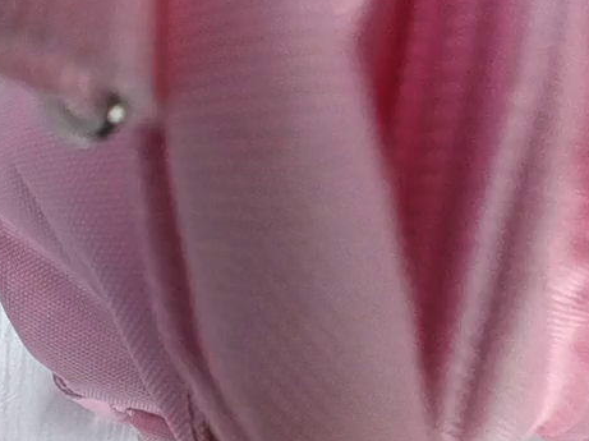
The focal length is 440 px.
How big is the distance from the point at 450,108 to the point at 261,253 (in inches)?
2.37

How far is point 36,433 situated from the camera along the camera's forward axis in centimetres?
13.8

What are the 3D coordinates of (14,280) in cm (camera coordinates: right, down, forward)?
(-7.8, 1.7, 10.3)

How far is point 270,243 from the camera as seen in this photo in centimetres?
6.4

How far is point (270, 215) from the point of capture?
2.51 inches

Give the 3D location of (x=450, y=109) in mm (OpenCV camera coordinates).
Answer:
(37, -25, 95)

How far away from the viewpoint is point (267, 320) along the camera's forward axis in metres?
0.063

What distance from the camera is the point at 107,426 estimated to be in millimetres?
164

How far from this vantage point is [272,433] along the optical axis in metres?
0.061

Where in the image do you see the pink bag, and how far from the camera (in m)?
[289, 206], 0.064 m

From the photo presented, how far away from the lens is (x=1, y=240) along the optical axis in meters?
0.102

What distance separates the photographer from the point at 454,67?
96mm

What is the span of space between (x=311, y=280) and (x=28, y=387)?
0.428ft
